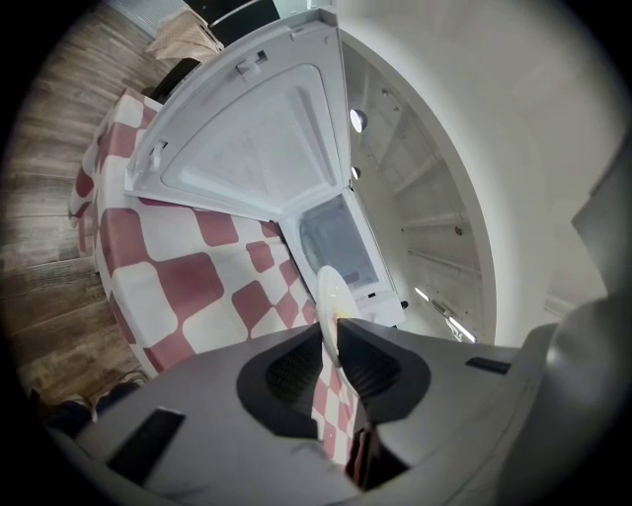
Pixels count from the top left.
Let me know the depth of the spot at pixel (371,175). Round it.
About 180 in
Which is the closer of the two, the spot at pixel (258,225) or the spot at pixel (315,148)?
The spot at pixel (315,148)
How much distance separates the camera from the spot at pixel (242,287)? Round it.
About 9 in
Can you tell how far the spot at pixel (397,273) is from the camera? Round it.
About 200 in
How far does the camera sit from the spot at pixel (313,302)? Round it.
About 19 in
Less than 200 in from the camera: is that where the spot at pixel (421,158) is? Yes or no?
Yes
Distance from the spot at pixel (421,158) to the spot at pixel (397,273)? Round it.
About 151 in
